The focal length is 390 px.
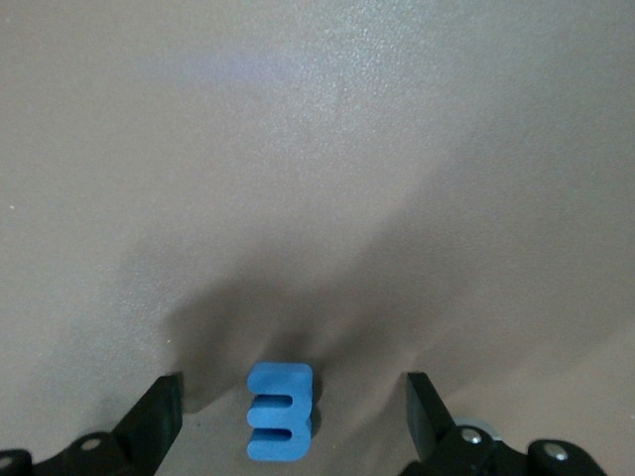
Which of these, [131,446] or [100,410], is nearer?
[131,446]

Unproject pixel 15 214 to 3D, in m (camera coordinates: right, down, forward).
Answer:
(-0.111, -0.009, 0.139)

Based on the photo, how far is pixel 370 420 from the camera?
5.91 inches

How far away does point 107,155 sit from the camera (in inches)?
5.35

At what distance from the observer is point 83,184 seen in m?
0.14

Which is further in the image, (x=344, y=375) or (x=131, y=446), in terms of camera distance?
(x=344, y=375)

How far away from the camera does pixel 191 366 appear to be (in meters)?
0.15

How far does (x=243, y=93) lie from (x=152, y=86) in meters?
0.03

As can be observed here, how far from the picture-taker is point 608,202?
13.9cm

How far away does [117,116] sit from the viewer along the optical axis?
0.13 metres

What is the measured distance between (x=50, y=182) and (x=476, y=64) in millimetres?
157

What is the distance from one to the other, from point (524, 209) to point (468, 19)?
0.227ft

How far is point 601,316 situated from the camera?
0.474ft

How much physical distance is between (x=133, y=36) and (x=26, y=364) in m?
0.13

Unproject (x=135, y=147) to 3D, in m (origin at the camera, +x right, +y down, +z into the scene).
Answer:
(-0.065, -0.033, 0.136)

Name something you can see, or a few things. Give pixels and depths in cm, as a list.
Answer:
- small blue letter (282,412): 13.9 cm

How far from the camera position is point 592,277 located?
0.14 meters
